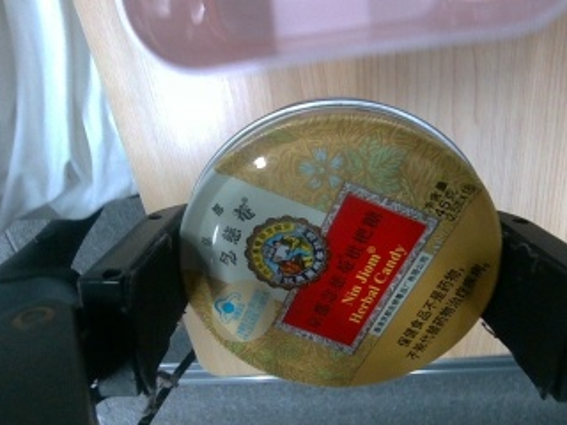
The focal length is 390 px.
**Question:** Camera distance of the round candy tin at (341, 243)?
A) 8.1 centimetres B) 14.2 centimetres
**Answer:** A)

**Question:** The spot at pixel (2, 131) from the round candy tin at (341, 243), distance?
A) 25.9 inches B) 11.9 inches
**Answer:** B)

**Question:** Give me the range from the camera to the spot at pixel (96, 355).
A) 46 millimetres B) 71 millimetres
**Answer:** B)

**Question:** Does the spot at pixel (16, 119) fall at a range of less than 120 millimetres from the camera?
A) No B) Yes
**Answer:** A)

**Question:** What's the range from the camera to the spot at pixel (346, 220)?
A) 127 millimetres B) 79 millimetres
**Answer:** B)

